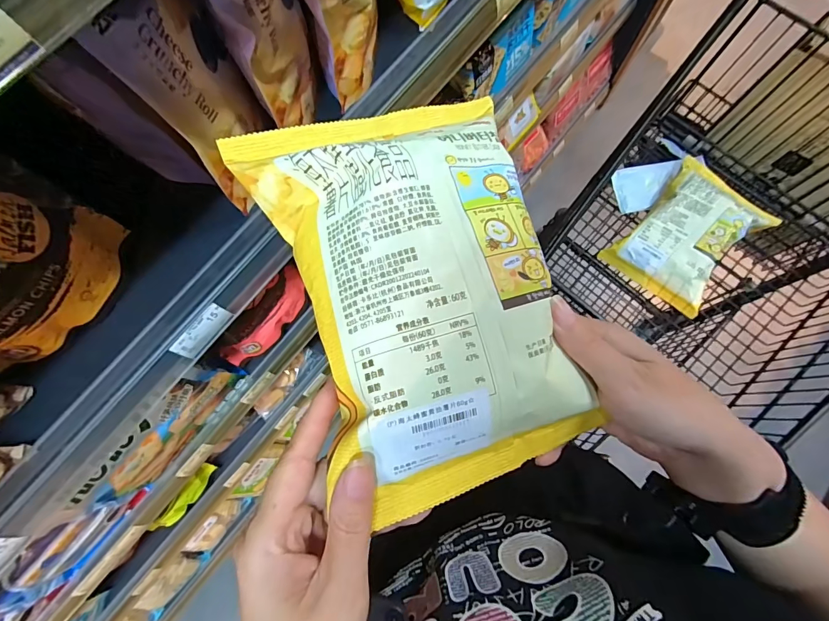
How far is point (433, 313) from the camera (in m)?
0.19
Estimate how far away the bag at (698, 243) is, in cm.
67.1
